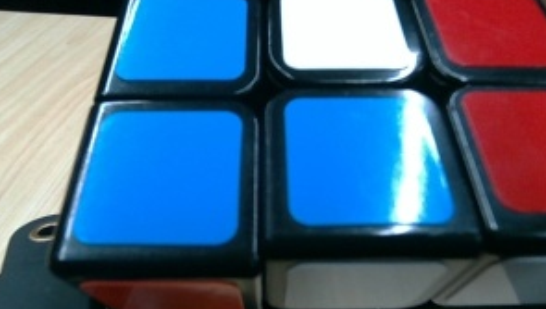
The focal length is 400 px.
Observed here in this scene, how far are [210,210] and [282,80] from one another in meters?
0.024

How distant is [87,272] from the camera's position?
0.048 m

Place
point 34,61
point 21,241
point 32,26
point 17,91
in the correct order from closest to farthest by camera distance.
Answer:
point 21,241, point 17,91, point 34,61, point 32,26

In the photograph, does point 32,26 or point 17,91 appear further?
point 32,26

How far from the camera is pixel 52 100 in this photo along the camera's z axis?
1.189 feet

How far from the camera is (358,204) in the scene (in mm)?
50

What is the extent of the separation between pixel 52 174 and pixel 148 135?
0.274 m

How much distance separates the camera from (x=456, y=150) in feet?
0.180

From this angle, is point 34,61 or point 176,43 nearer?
point 176,43

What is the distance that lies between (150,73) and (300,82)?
0.023 metres

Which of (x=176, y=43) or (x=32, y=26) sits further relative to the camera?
(x=32, y=26)

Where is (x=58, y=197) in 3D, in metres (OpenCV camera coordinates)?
(-0.147, 0.029, 0.273)

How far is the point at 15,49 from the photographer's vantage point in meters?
0.438

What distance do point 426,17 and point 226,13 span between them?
0.034 metres

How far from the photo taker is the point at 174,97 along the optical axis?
2.40 inches

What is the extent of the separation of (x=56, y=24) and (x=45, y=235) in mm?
490

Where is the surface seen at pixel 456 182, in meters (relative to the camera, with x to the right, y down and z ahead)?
(0.024, 0.004, 0.052)

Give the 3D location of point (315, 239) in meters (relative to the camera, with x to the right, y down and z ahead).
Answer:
(0.005, 0.010, 0.048)

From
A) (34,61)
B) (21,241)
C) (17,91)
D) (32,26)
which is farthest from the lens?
(32,26)

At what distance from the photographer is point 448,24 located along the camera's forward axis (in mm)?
68

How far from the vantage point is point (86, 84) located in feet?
1.260

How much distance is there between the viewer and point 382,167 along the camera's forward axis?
0.053 m
